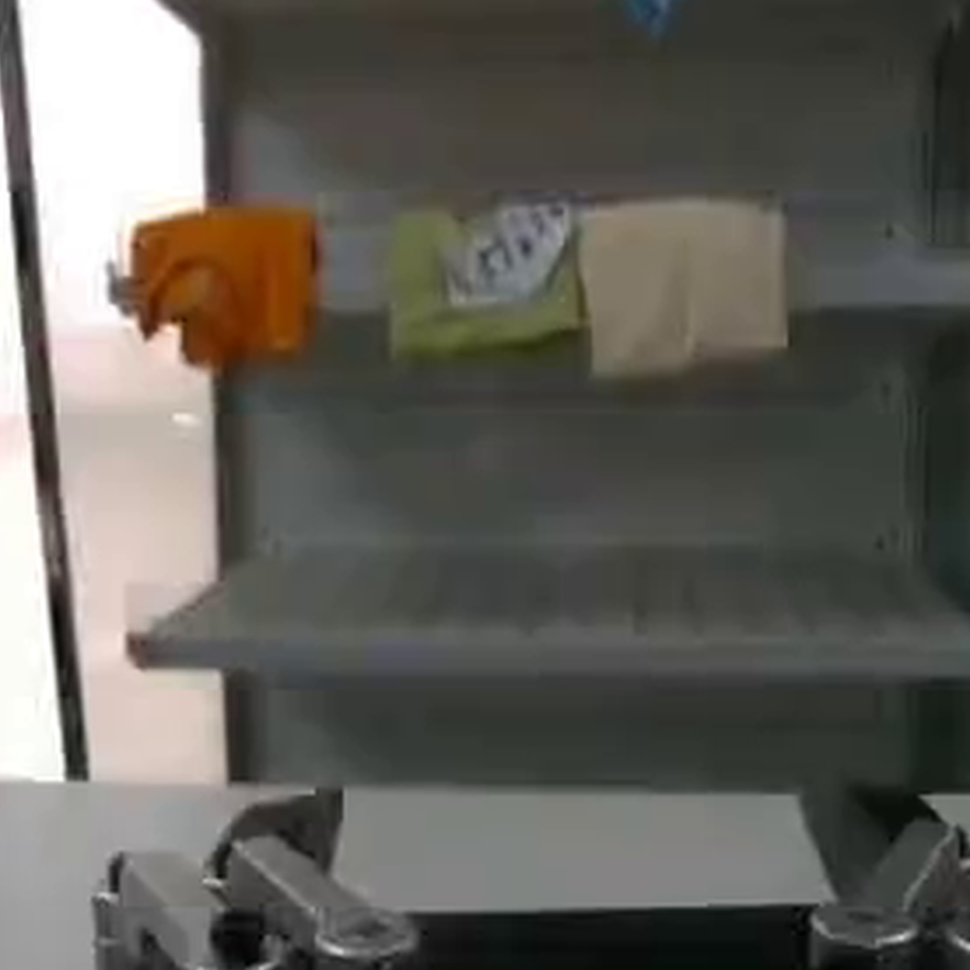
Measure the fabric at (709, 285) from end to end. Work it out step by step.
True size ≈ 18.4 cm
Edge pixels: (587, 291), (783, 282)
Size in the image = sqrt((783 - 587)^2 + (291 - 282)^2) = 196 px
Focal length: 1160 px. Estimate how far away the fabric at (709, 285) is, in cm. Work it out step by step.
Distance from the camera = focal length * true size / size in the image = 1160 * 18.4 / 196 = 108.9 cm
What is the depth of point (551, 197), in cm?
147.7
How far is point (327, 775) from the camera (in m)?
1.59
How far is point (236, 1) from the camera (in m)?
1.30
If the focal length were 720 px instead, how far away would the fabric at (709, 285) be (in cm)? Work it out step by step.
Distance from the camera = focal length * true size / size in the image = 720 * 18.4 / 196 = 67.6 cm
